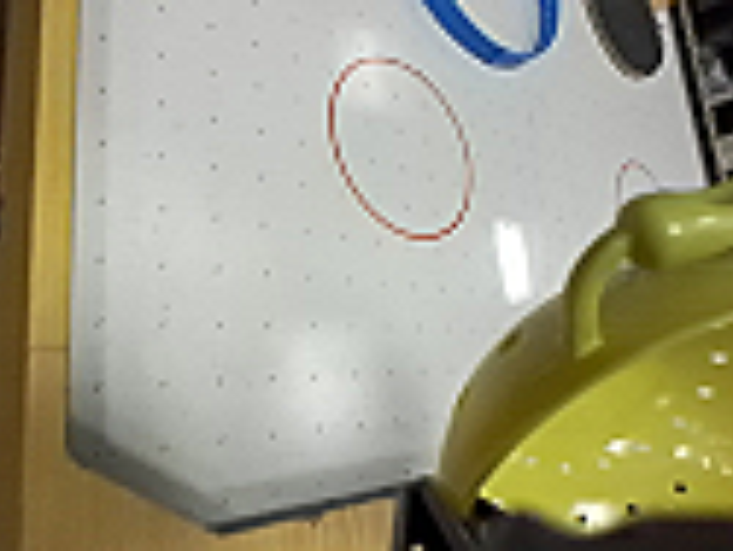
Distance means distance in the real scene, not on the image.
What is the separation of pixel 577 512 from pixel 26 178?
0.235 metres

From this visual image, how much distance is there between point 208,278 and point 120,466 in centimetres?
9.3

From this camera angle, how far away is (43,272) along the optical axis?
197 millimetres

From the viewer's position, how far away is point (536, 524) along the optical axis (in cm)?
7.3

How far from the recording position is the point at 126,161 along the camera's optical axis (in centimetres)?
23.2

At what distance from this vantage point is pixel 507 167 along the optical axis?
0.444 m

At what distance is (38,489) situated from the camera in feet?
0.590

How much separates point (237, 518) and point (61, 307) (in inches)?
4.50

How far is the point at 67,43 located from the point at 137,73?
0.101 ft

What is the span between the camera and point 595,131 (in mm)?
536

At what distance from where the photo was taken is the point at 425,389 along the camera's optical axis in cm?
32.0

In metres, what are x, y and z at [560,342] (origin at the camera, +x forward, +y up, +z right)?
(0.118, -0.015, 0.042)

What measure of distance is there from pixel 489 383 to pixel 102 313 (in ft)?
0.508

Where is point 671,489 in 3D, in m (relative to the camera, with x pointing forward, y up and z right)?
(0.173, -0.068, 0.097)

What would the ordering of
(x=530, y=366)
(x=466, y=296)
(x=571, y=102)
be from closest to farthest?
(x=530, y=366), (x=466, y=296), (x=571, y=102)

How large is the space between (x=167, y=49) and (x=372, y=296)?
170 millimetres

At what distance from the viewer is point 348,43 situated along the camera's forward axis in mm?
342

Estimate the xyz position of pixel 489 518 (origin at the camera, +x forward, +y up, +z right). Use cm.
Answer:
(12.3, -5.6, 2.8)

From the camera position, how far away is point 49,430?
7.42 inches

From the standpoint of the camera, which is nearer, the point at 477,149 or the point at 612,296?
the point at 612,296

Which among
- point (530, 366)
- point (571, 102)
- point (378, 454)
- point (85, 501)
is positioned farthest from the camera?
point (571, 102)

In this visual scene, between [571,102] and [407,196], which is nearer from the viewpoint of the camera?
[407,196]

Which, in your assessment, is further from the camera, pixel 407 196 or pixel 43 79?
pixel 407 196
